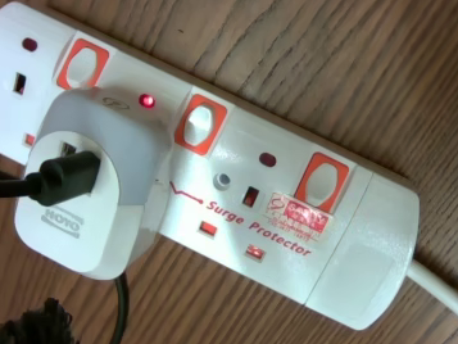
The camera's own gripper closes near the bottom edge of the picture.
Question: how far forward must the claw go to be level with the socket at pixel x=263, y=190
[metres]
Answer: Approx. 0.079m.

Question: Left or right of the gripper: the white adapter at pixel x=89, y=197?
Answer: Left.

Question: Distance the end effector must still advance to draw even with the white adapter at pixel x=89, y=197? [metres]
Answer: Approx. 0.056m.

Question: Looking at the image, how far left or right of the fingertips is the socket at pixel x=263, y=190? [metres]
Answer: 0.009m left.

